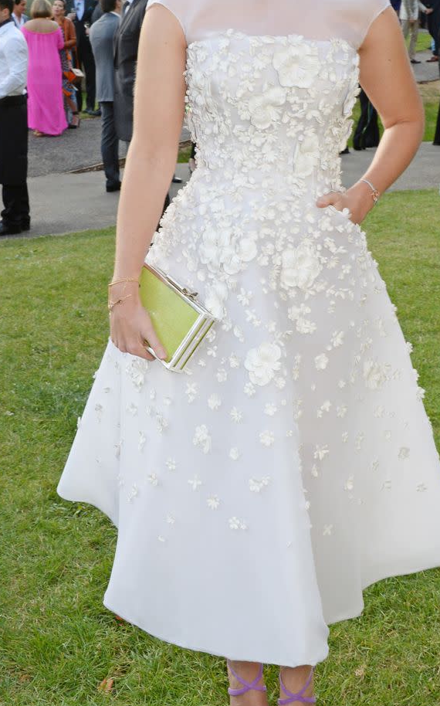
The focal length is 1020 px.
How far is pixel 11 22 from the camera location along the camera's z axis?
10.5 meters

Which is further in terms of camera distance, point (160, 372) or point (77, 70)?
point (77, 70)

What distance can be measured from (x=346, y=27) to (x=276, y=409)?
1046 millimetres

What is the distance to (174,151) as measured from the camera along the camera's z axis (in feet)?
8.76

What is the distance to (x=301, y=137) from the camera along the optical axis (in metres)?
2.71

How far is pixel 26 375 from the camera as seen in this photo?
21.1ft

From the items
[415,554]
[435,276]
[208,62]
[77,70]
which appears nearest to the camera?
[208,62]

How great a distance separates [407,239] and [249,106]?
7640 millimetres

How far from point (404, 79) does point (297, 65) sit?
46 cm

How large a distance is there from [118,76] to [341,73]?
25.5 ft

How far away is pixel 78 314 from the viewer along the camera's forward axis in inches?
305

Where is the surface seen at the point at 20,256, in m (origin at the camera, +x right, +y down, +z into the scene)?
(-1.95, -0.94, 10.00)

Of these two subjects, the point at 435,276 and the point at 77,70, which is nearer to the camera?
the point at 435,276

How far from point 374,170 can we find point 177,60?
2.41 ft

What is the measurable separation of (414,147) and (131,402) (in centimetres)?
117

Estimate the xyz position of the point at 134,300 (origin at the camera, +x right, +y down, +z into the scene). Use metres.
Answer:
(-0.22, -0.14, 2.68)

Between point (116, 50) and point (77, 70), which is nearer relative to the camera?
point (116, 50)

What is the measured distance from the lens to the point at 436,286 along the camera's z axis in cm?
811

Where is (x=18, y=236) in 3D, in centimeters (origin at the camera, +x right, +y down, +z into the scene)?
(-221, -128, 1127)

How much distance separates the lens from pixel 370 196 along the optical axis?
9.68 feet

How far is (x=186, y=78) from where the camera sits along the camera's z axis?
2.68m

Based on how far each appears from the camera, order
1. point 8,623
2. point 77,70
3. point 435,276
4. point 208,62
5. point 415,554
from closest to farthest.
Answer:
point 208,62 < point 415,554 < point 8,623 < point 435,276 < point 77,70

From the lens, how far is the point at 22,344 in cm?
710
